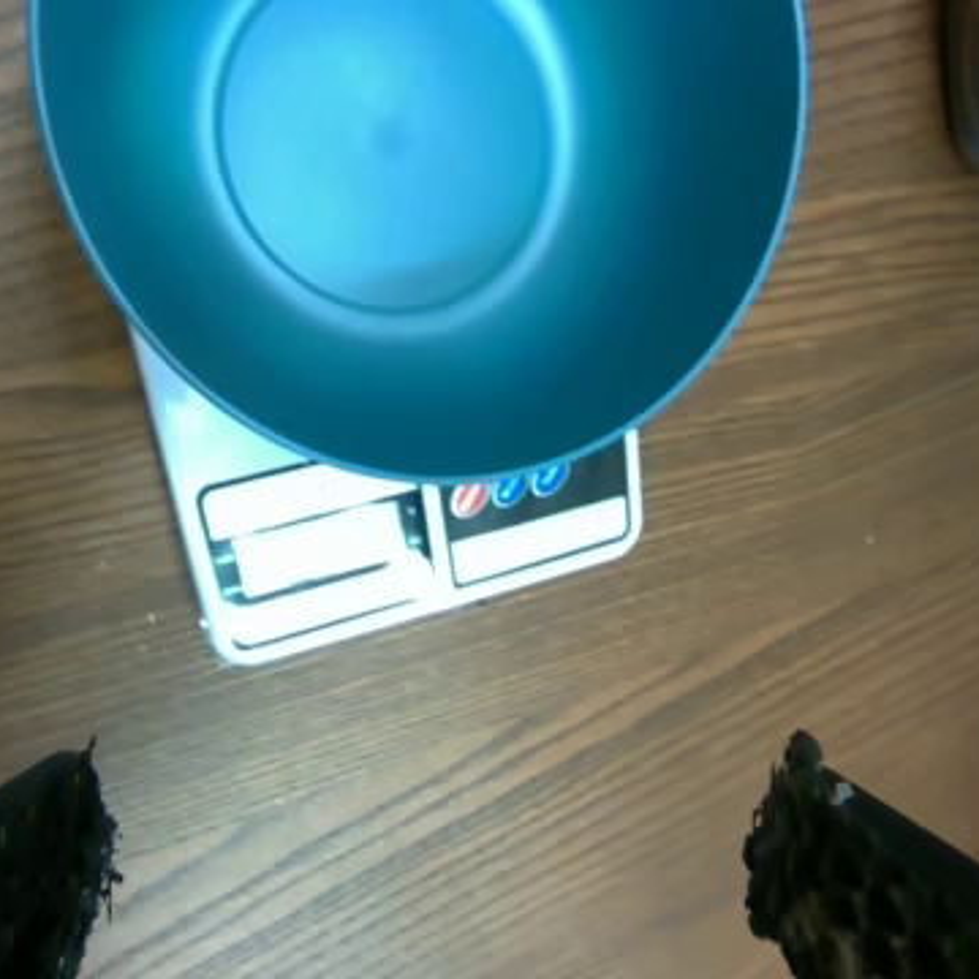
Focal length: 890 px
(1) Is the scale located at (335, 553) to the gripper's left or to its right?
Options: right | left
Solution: left
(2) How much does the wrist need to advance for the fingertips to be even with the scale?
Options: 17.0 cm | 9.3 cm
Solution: 17.0 cm
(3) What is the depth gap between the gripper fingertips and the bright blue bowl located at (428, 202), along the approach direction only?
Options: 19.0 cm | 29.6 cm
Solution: 19.0 cm
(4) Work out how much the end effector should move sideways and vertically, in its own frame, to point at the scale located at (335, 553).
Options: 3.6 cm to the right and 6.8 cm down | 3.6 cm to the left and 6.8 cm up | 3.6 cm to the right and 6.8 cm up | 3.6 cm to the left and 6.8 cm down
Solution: 3.6 cm to the left and 6.8 cm down
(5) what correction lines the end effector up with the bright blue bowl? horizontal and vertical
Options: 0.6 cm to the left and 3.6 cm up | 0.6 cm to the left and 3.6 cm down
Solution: 0.6 cm to the left and 3.6 cm up
